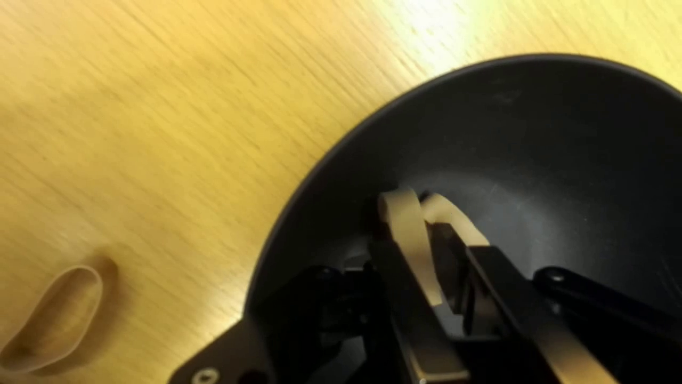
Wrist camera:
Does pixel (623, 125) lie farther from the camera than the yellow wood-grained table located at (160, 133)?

No.

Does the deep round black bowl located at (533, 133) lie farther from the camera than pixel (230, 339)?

Yes.

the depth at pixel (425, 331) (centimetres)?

It's about 8.7 centimetres away.

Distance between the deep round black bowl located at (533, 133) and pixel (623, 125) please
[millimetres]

28 millimetres or so.

